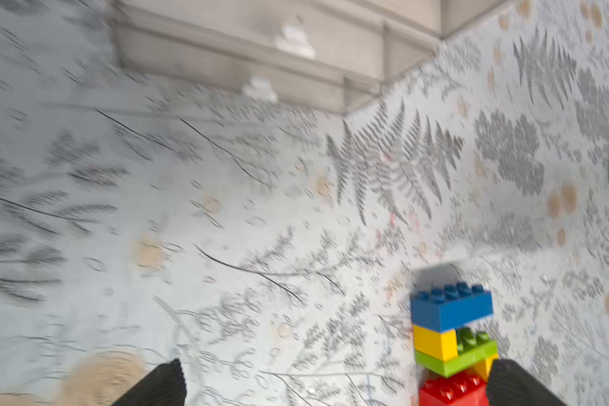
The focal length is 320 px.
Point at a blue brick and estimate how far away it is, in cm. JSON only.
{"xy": [443, 308], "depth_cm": 24.3}
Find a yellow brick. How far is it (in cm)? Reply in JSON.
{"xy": [436, 344], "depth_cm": 24.5}
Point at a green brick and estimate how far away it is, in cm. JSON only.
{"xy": [474, 346], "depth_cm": 25.9}
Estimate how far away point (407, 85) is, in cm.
28.8
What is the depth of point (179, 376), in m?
0.09
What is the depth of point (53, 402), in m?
0.15
